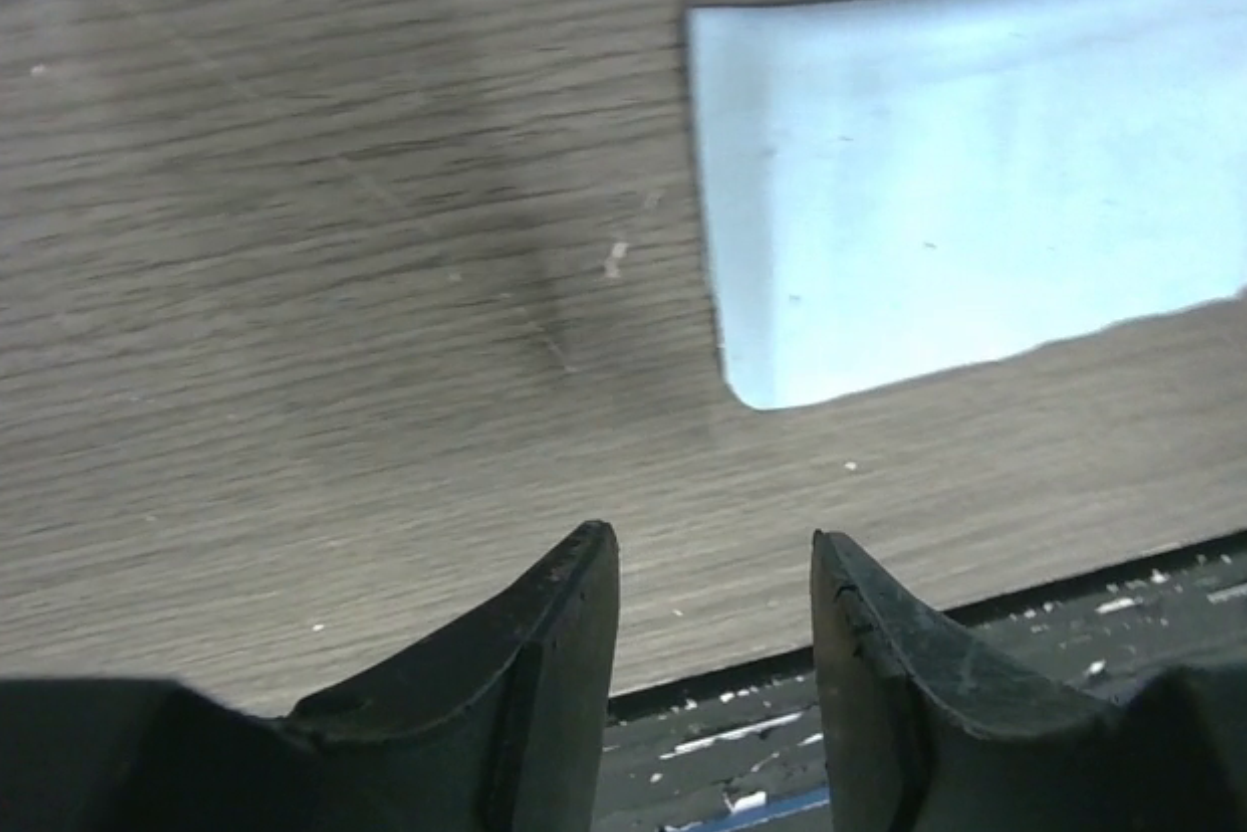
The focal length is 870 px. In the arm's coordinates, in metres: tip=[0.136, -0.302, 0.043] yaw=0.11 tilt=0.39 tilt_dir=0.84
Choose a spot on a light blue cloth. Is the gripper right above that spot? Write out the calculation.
Light blue cloth: at (1035, 155)
Where the gripper would land: (667, 450)
Error right in the image ≈ 0.066 m
Error up in the image ≈ 0.055 m
Image right, in the arm's axes = (cos(yaw), sin(yaw)) = (cos(0.11), sin(0.11)) = (0.994, 0.110)
Image up, in the arm's axes = (-sin(yaw), cos(yaw)) = (-0.110, 0.994)
Move = error right × image right + error up × image up = 0.066 × (0.994, 0.110) + 0.055 × (-0.110, 0.994) = (0.060, 0.062) m
Target = tip + move = (0.136, -0.302) + (0.060, 0.062) = (0.196, -0.240) m
Distance to move = √(0.060² + 0.062²) = 0.086 m
Lined up (within 0.02 m)? 0.086 ≥ 0.02, so no
